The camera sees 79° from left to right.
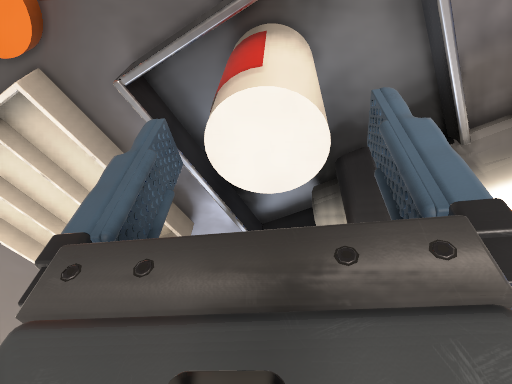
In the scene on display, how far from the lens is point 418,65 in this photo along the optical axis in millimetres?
192

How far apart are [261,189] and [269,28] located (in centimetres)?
9.4

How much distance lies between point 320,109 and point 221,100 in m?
0.04

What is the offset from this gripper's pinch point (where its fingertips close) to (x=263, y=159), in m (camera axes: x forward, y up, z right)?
(-0.013, -0.016, -0.002)

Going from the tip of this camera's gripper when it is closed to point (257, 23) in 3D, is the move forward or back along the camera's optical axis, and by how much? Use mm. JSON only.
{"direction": "forward", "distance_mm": 32}

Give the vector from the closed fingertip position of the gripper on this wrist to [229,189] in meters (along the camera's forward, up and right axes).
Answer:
(0.113, -0.028, -0.028)

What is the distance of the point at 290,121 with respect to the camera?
12.4cm

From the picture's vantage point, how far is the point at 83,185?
28.3 cm

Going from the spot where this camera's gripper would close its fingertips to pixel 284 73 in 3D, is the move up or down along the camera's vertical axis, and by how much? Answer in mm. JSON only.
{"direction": "up", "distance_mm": 18}

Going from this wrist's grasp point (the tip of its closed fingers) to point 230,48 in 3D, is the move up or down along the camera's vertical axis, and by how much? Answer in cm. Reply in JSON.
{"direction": "up", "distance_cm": 6.0}

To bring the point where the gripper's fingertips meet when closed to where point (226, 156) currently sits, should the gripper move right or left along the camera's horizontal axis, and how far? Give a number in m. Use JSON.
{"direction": "left", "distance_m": 0.019}

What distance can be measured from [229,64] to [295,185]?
7.0 cm

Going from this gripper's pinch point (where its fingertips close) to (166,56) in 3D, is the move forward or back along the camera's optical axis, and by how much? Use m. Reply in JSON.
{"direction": "forward", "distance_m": 0.022}

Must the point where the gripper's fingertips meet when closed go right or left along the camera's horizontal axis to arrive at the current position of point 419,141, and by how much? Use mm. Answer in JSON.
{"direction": "right", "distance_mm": 47}

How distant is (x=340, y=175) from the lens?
22.8cm

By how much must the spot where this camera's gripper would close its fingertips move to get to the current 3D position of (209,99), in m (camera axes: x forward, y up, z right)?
(0.065, 0.035, -0.038)

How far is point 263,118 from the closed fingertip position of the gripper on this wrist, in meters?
0.03

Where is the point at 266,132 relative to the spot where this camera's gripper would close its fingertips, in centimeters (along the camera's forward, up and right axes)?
(-2.3, -0.5, -0.1)

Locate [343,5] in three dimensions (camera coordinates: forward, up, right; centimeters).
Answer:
(17.3, 10.5, 4.9)

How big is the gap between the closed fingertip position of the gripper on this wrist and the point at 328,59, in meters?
0.08
